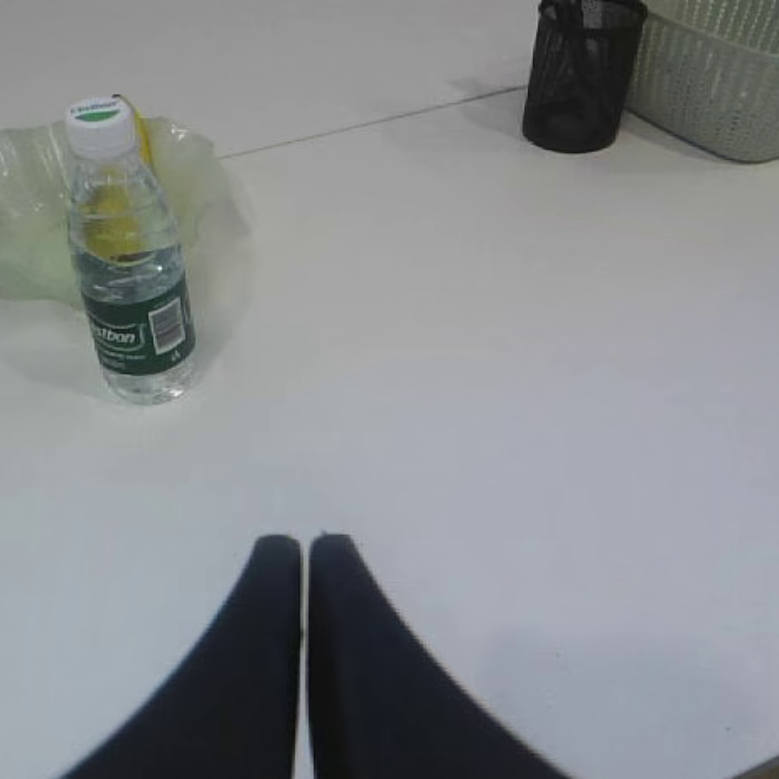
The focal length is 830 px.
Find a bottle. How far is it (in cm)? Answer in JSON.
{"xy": [123, 228], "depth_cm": 41.4}
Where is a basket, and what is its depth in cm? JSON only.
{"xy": [730, 71], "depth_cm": 63.0}
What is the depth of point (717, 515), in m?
0.43
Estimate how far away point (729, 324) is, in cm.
53.3
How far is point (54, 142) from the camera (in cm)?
66.9
